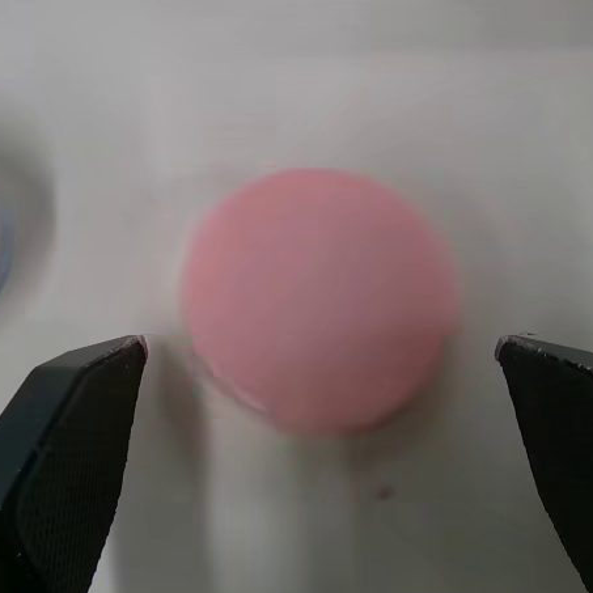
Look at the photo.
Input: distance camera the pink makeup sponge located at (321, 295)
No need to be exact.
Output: The pink makeup sponge located at (321, 295) sits about 4 in away.
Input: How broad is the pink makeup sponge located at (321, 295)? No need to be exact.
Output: Approximately 2 in.
